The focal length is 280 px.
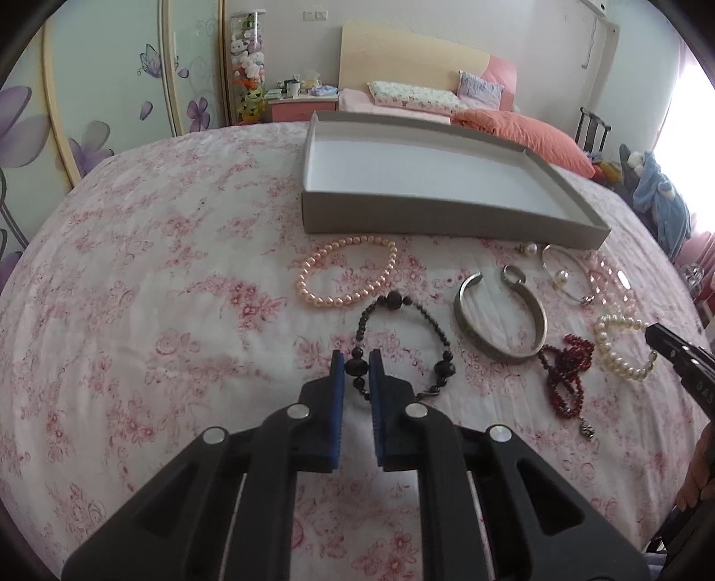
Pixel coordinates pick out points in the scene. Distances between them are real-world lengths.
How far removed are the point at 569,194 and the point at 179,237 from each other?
0.43 metres

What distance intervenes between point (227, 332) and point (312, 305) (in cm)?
5.0

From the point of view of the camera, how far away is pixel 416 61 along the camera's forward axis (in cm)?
146.8

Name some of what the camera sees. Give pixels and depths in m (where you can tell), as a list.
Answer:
- empty grey tray (447,219): 0.186 m
- thin silver bangle (568,277)
- dark red bead string (565,371)
- black bead bracelet (398,304)
- bed (157,291): 0.146 m
- silver cuff (501,322): 0.156 m

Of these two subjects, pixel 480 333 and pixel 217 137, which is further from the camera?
pixel 217 137

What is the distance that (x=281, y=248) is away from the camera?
0.18 meters

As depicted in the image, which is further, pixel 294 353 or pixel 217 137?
pixel 217 137

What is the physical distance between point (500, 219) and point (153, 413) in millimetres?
259

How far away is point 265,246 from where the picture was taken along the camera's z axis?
0.584ft

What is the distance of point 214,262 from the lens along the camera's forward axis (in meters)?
0.17

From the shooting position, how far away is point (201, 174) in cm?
24.0

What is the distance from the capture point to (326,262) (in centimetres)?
17.4

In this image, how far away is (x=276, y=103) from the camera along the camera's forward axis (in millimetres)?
1452

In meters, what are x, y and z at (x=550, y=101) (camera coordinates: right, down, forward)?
(1.884, -1.854, 1.667)

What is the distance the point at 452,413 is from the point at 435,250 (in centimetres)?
11.4

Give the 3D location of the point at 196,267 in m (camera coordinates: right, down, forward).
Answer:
(-0.107, -0.017, 0.162)

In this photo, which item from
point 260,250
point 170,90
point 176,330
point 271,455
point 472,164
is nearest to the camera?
point 271,455

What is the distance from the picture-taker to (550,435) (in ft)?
0.36
